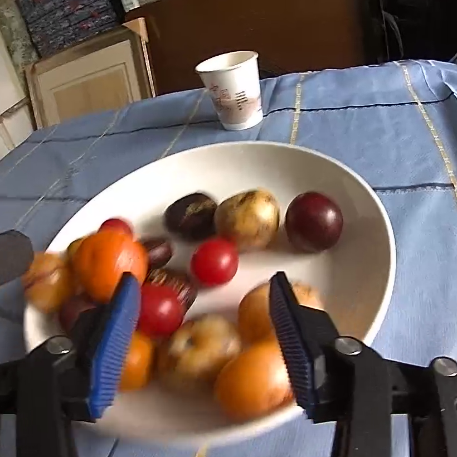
(1) If a banner gradually covered the image from the bottom up, which of the small glossy red tomato at pixel <214, 262> or the paper cup would be hidden first?
Solution: the small glossy red tomato
(2) If you moved each item into the custom-cut foam slot meant for the other, which would refuse to go in, the small glossy red tomato at pixel <214, 262> or the paper cup?
Solution: the paper cup
(3) If the left and right halves of the photo were swapped, would the part of the white bowl at pixel <353, 275> end up in the left half?
Solution: yes
(4) The paper cup is bigger than the small glossy red tomato at pixel <214, 262> in real life: false or true?
Solution: true
